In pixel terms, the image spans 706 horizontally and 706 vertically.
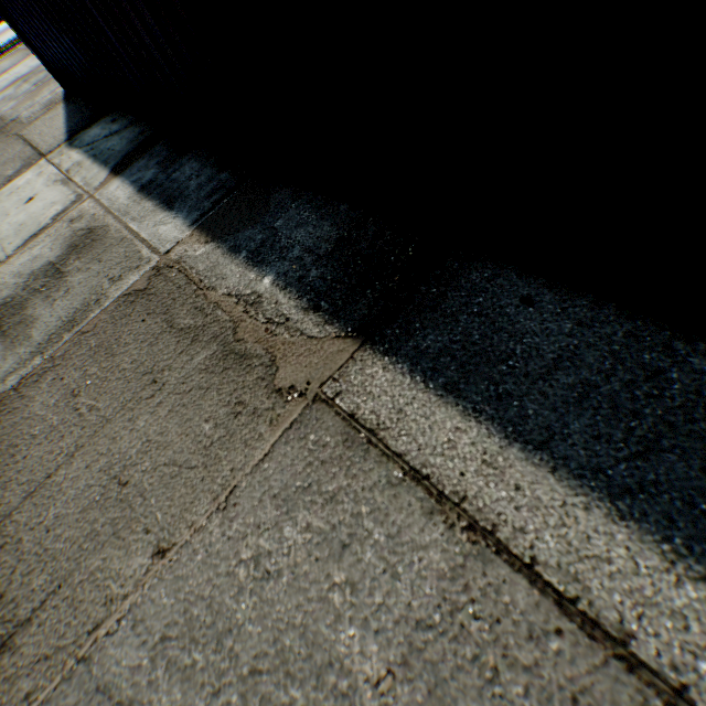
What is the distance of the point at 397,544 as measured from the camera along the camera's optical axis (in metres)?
1.38

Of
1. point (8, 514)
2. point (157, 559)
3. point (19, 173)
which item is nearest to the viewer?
point (157, 559)

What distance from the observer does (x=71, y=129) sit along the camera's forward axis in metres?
5.25

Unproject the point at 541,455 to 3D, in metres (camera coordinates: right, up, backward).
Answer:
(0.74, -0.40, -1.39)

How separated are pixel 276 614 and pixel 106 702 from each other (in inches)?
30.2

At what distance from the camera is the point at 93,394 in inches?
90.3

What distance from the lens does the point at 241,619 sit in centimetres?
141

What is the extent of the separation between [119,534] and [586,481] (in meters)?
2.11

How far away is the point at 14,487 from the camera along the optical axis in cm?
209

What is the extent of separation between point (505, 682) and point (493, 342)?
1240 mm

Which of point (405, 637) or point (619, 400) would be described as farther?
point (619, 400)

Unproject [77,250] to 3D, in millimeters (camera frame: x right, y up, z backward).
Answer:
(-2589, 960, -3320)

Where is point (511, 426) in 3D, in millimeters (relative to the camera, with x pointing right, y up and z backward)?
(661, -306, -1475)

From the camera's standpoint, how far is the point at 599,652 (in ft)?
3.55

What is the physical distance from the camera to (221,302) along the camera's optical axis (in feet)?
7.80

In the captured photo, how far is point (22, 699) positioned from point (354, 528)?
1.59 meters

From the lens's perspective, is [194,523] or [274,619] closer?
[274,619]

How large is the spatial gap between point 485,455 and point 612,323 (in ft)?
2.71

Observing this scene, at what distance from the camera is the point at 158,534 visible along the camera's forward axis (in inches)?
66.4

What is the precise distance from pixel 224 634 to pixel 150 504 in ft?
2.38

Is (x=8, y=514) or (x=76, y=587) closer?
(x=76, y=587)

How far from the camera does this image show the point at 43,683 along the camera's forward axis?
1501 millimetres

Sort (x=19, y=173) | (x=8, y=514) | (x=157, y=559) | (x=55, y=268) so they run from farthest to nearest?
(x=19, y=173) > (x=55, y=268) > (x=8, y=514) > (x=157, y=559)
